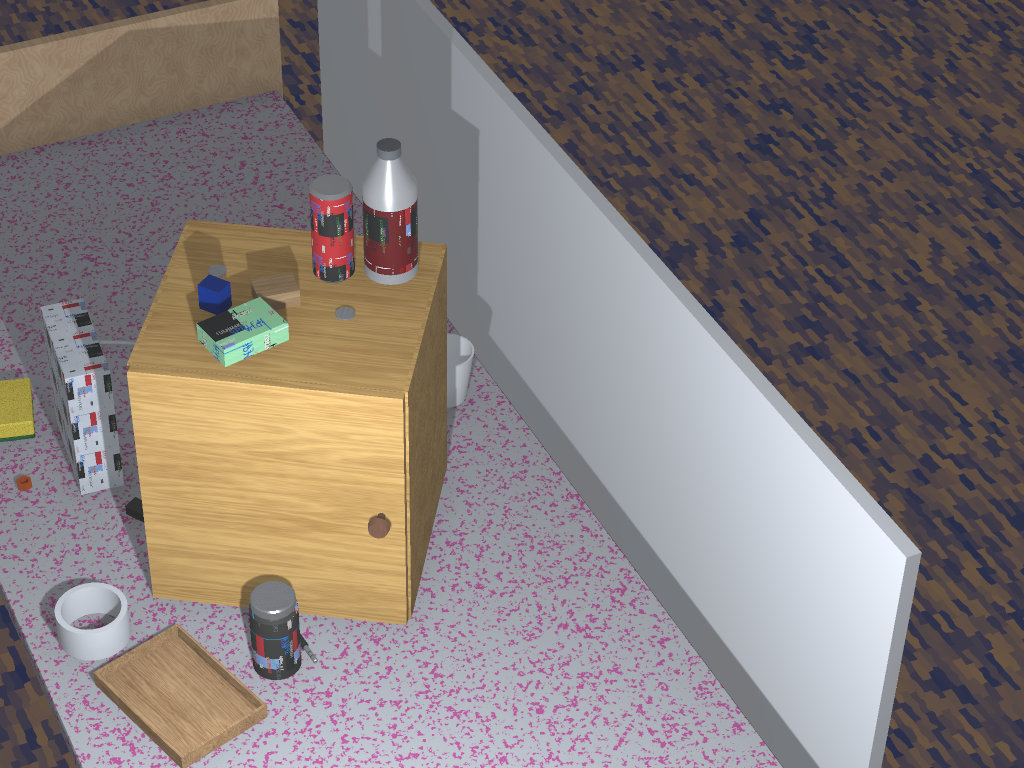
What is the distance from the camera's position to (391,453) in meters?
2.713

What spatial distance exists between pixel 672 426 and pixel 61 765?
1257mm

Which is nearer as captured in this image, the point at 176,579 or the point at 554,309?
the point at 176,579

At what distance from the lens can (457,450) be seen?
3166 millimetres

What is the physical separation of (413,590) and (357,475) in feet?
0.761

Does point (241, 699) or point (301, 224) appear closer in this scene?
point (241, 699)

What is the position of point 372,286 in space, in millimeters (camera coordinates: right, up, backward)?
(-175, 122, -2824)

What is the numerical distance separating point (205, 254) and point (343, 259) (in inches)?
7.56

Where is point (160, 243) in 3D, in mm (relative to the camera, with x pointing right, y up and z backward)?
(-550, 220, -3528)

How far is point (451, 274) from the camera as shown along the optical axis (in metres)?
3.593

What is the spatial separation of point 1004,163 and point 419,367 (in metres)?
2.578

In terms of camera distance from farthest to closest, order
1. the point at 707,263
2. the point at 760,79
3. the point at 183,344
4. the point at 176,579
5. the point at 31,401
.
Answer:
the point at 760,79 → the point at 707,263 → the point at 31,401 → the point at 176,579 → the point at 183,344

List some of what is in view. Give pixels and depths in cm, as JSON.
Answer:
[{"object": "box", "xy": [242, 331], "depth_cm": 270.5}]

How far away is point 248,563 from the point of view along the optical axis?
9.403 ft

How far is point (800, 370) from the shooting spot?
14.473ft

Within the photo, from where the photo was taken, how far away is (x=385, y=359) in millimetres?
2713

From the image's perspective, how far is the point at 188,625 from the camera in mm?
2896

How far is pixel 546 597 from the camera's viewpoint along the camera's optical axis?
2.947 m
